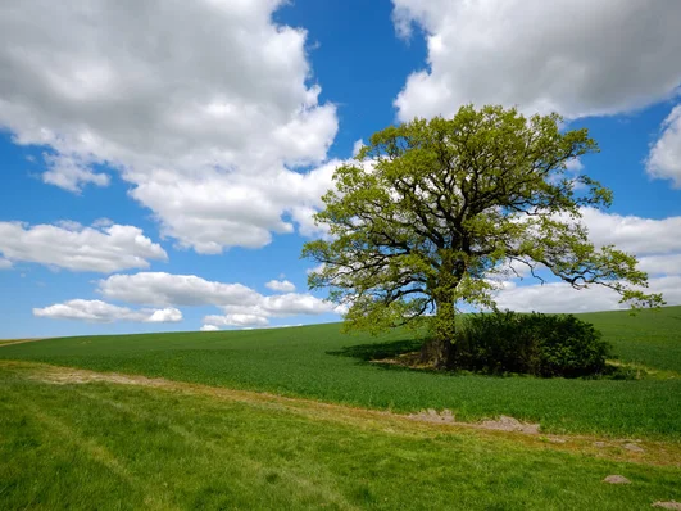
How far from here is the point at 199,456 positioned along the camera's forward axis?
10007 mm

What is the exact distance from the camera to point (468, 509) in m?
8.12

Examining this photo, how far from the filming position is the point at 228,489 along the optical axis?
8.29m

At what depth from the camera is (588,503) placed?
842 cm

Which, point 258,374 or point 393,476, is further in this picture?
point 258,374

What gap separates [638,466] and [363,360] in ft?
84.2

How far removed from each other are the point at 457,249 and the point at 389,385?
1423 centimetres

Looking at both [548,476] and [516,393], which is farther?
[516,393]

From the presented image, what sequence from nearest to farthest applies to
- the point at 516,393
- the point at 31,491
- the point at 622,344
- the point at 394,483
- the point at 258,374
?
the point at 31,491 < the point at 394,483 < the point at 516,393 < the point at 258,374 < the point at 622,344

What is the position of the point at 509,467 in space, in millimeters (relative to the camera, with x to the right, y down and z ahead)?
(4389, 5492, 10550)

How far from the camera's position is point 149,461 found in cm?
933

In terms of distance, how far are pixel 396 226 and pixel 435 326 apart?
8.45m

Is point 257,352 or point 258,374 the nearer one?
point 258,374

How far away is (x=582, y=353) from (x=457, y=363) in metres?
9.12

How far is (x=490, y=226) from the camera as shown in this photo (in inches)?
1117

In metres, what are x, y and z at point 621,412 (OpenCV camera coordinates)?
(11.41, 6.37, 16.50)

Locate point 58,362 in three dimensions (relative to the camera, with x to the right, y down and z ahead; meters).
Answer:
(-21.99, 8.35, 32.10)

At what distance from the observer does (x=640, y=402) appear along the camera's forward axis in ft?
58.6

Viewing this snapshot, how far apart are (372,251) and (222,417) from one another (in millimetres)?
21404

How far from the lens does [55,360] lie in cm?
3370

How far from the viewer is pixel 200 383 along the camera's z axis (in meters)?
24.7

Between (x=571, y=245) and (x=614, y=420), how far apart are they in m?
15.8

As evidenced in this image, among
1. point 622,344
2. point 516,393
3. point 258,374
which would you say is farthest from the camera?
point 622,344
